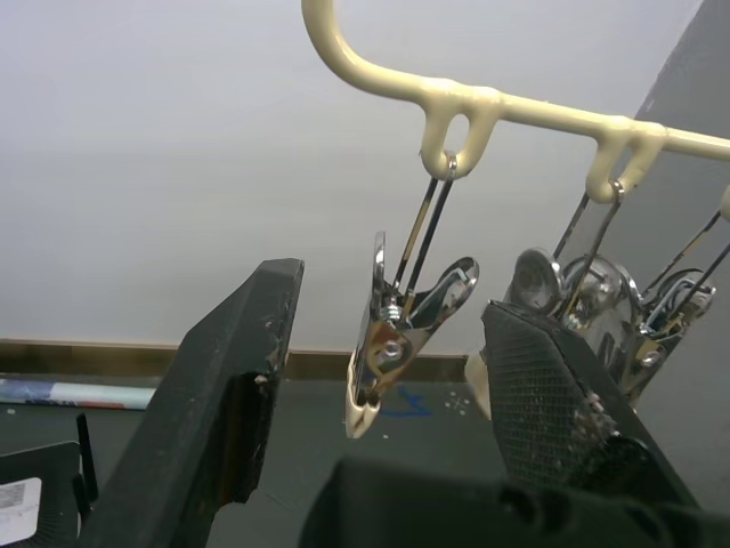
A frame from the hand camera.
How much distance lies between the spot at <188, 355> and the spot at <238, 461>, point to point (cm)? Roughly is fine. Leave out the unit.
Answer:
2
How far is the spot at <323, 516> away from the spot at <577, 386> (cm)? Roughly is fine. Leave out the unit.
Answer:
4
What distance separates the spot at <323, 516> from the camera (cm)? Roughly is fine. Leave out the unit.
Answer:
4
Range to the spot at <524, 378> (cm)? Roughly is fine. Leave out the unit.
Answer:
8
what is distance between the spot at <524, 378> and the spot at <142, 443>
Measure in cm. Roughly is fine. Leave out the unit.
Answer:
6
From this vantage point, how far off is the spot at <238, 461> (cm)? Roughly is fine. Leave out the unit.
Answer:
7
